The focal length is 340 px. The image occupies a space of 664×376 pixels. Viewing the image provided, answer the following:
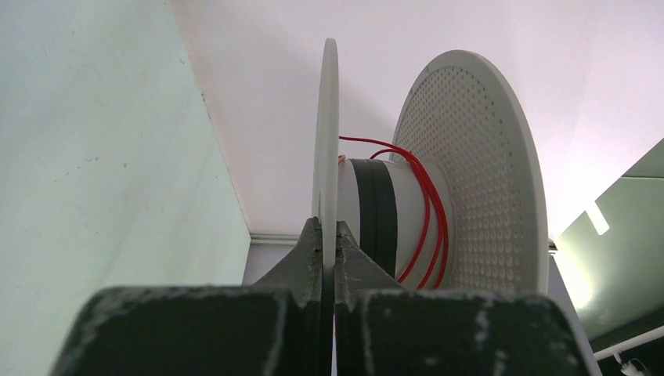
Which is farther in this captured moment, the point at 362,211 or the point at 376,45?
the point at 376,45

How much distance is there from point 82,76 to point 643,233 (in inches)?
66.49

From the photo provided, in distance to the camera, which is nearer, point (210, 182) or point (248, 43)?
point (248, 43)

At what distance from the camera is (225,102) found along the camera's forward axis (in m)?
0.663

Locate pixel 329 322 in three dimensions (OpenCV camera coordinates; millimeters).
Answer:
(-1, 35, 88)

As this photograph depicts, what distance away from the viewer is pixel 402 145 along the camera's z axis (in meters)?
0.246

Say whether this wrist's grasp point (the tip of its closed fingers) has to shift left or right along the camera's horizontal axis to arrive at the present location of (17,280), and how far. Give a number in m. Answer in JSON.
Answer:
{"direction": "left", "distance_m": 0.251}

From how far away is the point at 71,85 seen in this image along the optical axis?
0.314m

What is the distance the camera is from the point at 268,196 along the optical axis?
892 mm

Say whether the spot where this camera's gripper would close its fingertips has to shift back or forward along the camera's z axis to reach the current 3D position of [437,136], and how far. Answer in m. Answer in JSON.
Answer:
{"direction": "forward", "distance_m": 0.034}

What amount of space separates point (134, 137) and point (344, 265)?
416 millimetres

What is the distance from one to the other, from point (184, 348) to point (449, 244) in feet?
0.487

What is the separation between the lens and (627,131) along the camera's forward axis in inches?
26.67

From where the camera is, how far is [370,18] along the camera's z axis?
20.91 inches

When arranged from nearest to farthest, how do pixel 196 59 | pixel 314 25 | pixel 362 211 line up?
pixel 362 211
pixel 314 25
pixel 196 59

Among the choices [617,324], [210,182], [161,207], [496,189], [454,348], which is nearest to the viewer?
[454,348]

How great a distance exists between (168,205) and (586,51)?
71.3 cm

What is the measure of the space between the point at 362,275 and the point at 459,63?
11.9 cm

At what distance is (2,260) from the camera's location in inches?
10.00

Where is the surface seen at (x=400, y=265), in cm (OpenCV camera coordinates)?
(3.3, 3.9, 16.9)

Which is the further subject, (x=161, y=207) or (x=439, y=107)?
(x=161, y=207)

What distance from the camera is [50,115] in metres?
0.292

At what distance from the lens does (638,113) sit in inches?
25.25

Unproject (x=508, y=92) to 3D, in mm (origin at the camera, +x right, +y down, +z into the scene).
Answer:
(63, -35, 122)

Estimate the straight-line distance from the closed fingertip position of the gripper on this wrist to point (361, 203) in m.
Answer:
0.029

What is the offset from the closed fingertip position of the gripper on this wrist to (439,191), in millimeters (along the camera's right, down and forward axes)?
(55, -17, 23)

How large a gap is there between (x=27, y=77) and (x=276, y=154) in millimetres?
517
